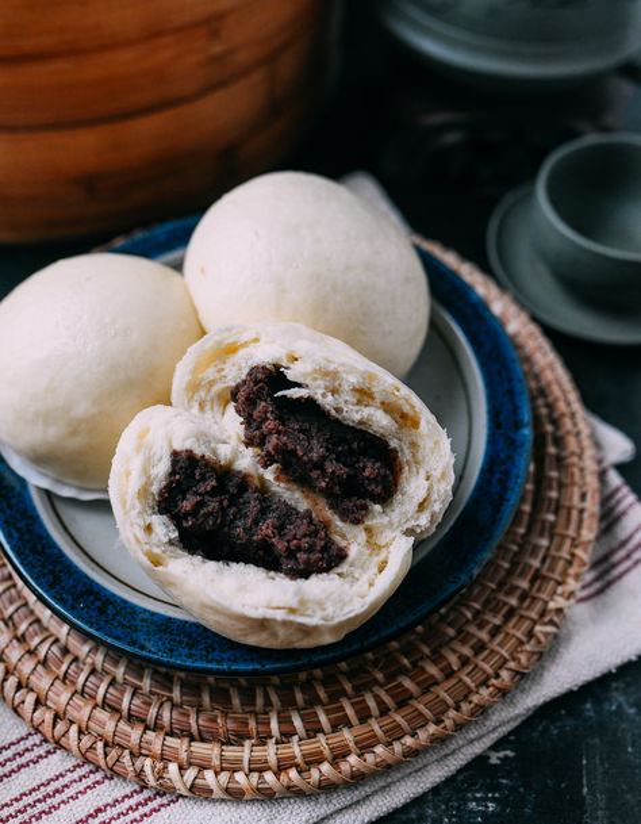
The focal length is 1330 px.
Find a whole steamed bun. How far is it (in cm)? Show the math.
Pixel: (311, 267)
Opposite edges: (198, 226), (428, 310)
Size in the image = sqrt((428 - 198)^2 + (310 - 226)^2) = 245 px
Real size: about 7.9 cm
Depth = focal length * real size / size in the image = 1330 * 7.9 / 245 = 42.9 cm
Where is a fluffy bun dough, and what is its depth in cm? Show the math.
Pixel: (223, 443)
Opposite edges: (115, 456), (440, 516)
Size in the image = sqrt((440 - 115)^2 + (516 - 456)^2) = 330 px
Real size: about 9.7 cm
Depth = focal length * real size / size in the image = 1330 * 9.7 / 330 = 39.1 cm
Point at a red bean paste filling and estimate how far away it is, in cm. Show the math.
Pixel: (242, 520)
Opposite edges: (165, 483), (336, 564)
Size in the image = sqrt((336 - 165)^2 + (564 - 483)^2) = 189 px
Real size: about 5.5 cm
Depth = focal length * real size / size in the image = 1330 * 5.5 / 189 = 38.7 cm
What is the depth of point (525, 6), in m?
0.514
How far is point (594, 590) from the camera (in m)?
0.452
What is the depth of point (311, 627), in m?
0.373
